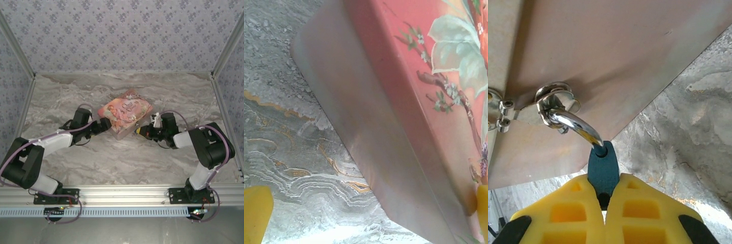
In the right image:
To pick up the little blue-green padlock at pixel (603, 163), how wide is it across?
Around 0.5 in

